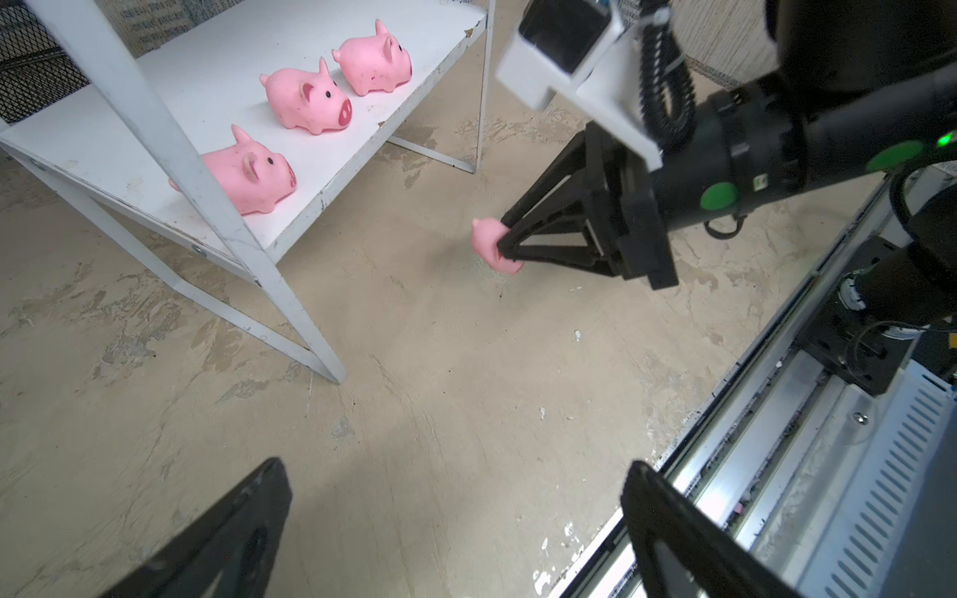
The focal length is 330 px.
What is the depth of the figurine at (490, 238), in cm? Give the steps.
Real size ≈ 4.3 cm
Opposite edges: (482, 219), (505, 273)
Size in pixels = √((505 − 482)² + (273 − 219)²) = 59 px
Distance from the camera = focal length × real size ÷ size in pixels = 330 × 4.3 ÷ 59 = 24.1 cm
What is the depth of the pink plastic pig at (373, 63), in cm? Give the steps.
Real size ≈ 4.0 cm
Opposite edges: (348, 80), (400, 45)
Size in pixels = √((400 − 348)² + (80 − 45)²) = 63 px
Distance from the camera = focal length × real size ÷ size in pixels = 330 × 4.0 ÷ 63 = 21.0 cm
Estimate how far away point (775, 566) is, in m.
0.24
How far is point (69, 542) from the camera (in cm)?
23.7
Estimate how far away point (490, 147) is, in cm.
45.7
